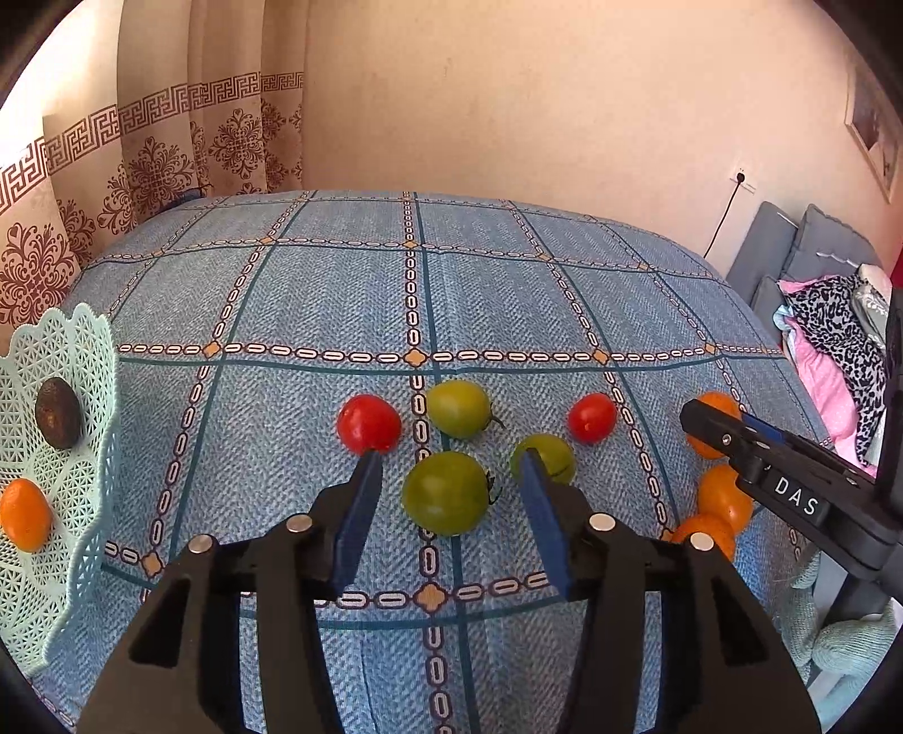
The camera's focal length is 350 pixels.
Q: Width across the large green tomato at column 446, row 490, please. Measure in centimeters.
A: Something like 3.3 cm.
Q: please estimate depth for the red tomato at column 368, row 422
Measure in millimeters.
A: I'd estimate 148 mm.
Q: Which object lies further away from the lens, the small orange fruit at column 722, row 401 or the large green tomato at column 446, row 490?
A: The farther one is the small orange fruit.
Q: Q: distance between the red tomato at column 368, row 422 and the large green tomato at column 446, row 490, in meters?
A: About 0.048 m apart.
